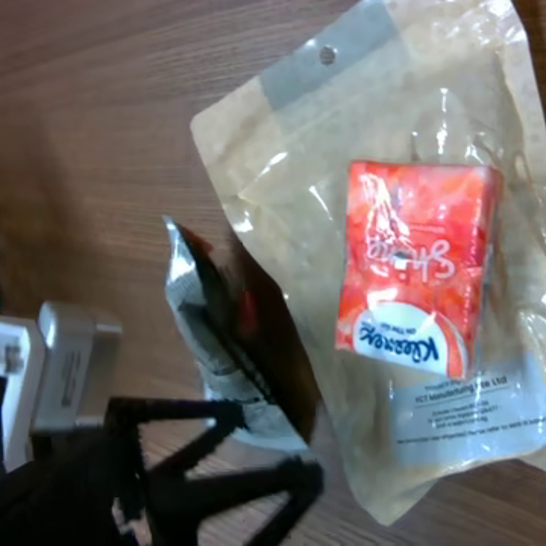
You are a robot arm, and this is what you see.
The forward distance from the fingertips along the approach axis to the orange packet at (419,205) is 0.101 m.
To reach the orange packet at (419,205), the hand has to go right.
